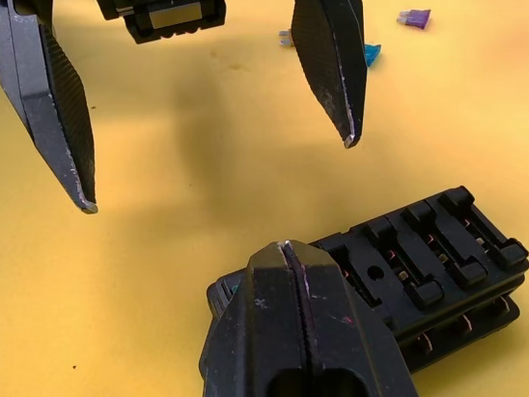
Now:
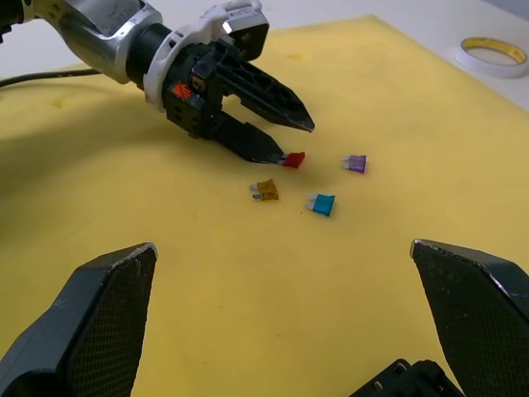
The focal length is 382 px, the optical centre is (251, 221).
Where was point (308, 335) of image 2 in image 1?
[313, 170]
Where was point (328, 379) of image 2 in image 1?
[327, 214]
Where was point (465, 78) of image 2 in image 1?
out of view
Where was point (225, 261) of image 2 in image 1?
[234, 95]
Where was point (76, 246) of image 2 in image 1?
hidden
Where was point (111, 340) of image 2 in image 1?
on the gripper
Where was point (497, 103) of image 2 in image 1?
out of view
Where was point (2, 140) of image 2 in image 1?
out of view
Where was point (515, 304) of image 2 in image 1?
on the gripper
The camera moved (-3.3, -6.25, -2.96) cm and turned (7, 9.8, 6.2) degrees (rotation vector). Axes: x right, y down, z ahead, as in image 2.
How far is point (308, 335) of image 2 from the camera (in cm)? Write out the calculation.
Same point in image 1: (313, 170)
Lens distortion: small
Corrected for the turn = (313, 170) rotated by (-7, -9.8, -6.2) degrees = (244, 215)
Shift in y = 215 - 335 = -120 px
Pixels from centre = 215 - 221 = -6 px
Depth = (focal length * move down - pixels from centre * move ahead) / shift = (382 * (-6.25) - (-6) * (-2.96)) / (-120) = (-2387.5 - 17.76) / (-120) = -2405.26 / (-120) = 20.0 cm
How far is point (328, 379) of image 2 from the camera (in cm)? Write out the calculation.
Same point in image 1: (327, 214)
Lens distortion: small
Corrected for the turn = (327, 214) rotated by (-7, -9.8, -6.2) degrees = (262, 256)
Shift in y = 256 - 379 = -123 px
Pixels from centre = 256 - 221 = 35 px
Depth = (focal length * move down - pixels from centre * move ahead) / shift = (382 * (-6.25) - 35 * (-2.96)) / (-123) = (-2387.5 - (-103.6)) / (-123) = -2283.9 / (-123) = 18.6 cm
